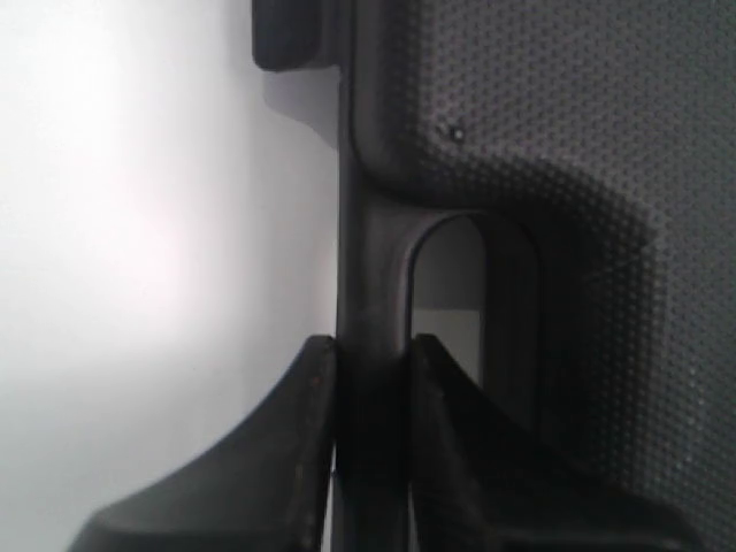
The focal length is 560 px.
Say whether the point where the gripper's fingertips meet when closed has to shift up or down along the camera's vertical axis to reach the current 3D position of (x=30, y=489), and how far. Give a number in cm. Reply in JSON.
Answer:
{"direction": "down", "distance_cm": 3.0}

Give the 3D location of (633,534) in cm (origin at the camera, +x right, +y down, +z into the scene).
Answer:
(2.4, 2.5, 5.1)

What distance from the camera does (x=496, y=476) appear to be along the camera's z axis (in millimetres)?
66

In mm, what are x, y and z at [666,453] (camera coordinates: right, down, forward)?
(53, 36, 101)

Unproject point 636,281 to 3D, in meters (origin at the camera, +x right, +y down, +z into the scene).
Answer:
(0.047, 0.005, 0.098)

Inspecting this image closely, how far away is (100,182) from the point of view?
0.471 ft

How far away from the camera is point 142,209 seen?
146mm

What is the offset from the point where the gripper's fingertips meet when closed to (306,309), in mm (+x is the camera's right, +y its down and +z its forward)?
(-18, -16, 36)

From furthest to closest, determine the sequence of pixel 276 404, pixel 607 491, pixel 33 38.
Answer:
pixel 33 38 → pixel 276 404 → pixel 607 491

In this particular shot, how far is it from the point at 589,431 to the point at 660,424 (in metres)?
0.012

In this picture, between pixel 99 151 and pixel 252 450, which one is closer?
pixel 252 450

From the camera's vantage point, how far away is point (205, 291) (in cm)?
15.0

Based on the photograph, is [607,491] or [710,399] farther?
[710,399]

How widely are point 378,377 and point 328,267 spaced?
0.050m

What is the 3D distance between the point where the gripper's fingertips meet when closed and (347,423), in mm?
9

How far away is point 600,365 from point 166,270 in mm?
106

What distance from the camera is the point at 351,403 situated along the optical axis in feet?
0.370

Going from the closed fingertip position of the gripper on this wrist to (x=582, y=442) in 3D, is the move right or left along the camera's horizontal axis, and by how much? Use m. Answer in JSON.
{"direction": "right", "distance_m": 0.038}

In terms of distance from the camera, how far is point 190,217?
0.148 metres

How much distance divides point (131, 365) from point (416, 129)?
103 millimetres

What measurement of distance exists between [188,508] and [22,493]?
121mm

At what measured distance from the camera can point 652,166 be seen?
97mm

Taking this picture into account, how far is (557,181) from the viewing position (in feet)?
0.316

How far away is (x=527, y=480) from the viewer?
6.5 cm

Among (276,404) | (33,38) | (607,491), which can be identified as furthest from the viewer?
(33,38)

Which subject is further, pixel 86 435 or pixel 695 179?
pixel 86 435

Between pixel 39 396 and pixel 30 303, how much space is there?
24 mm
